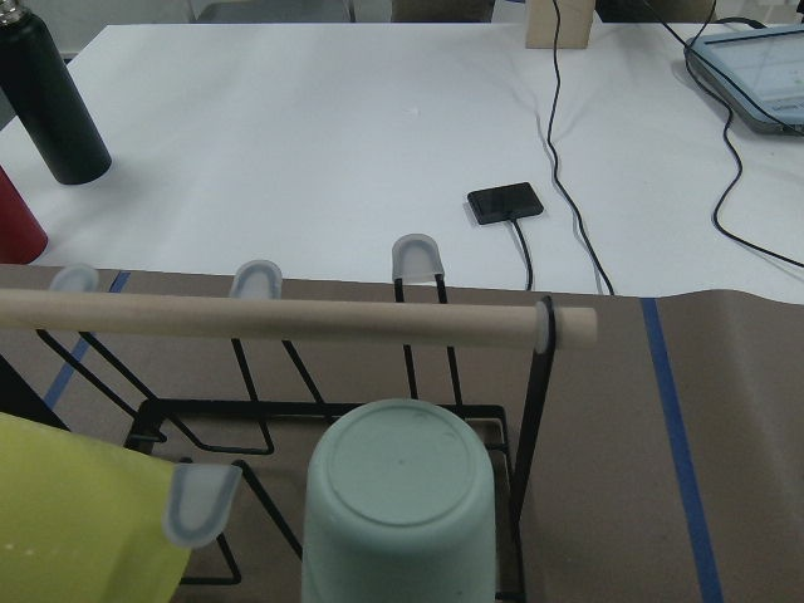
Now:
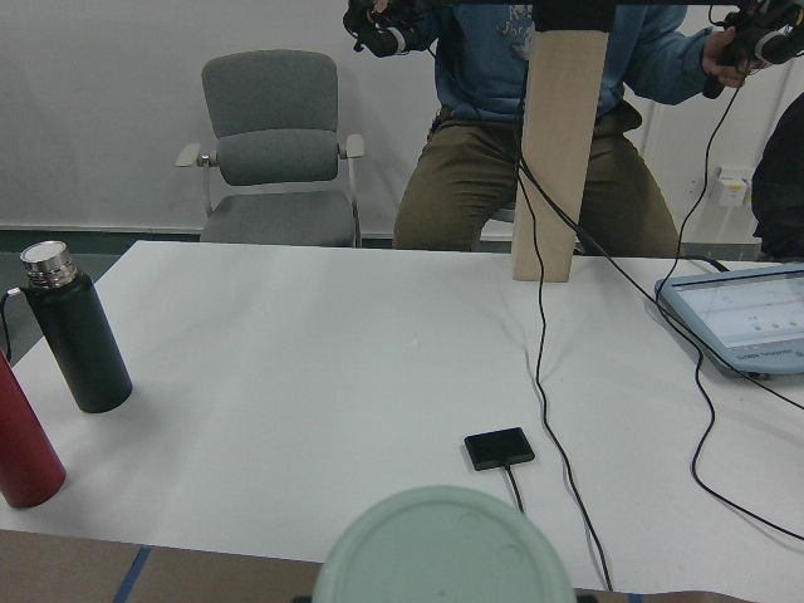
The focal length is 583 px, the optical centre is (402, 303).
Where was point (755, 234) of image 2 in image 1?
[799, 10]
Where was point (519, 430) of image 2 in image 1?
[527, 185]
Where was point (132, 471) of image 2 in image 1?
[117, 234]
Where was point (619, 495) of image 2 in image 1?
[633, 242]
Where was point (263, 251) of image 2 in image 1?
[246, 30]
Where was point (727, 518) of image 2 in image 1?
[748, 260]
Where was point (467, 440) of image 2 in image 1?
[471, 195]
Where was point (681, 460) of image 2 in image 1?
[701, 210]
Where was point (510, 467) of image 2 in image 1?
[517, 221]
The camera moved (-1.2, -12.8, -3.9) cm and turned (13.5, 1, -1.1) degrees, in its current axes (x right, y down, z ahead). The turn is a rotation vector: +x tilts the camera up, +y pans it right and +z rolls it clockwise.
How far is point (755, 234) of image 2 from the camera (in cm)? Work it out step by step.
Match in image 1: (799, 10)
Lens distortion: small
Corrected for the turn = (799, 10) rotated by (-13.5, -1, 1.1) degrees = (757, 175)
Disparity in y = 175 - 234 = -59 px
Pixels from centre = 175 - 303 = -128 px
Depth = (focal length * move down - pixels from centre * move ahead) / disparity = (583 * (-12.8) - (-128) * (-3.9)) / (-59) = (-7462.4 - 499.2) / (-59) = -7961.6 / (-59) = 134.9 cm
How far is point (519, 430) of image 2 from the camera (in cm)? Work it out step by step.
Match in image 1: (527, 185)
Lens distortion: small
Corrected for the turn = (527, 185) rotated by (-13.5, -1, 1.1) degrees = (515, 326)
Disparity in y = 326 - 430 = -104 px
Pixels from centre = 326 - 303 = 23 px
Depth = (focal length * move down - pixels from centre * move ahead) / disparity = (583 * (-12.8) - 23 * (-3.9)) / (-104) = (-7462.4 - (-89.7)) / (-104) = -7372.7 / (-104) = 70.9 cm
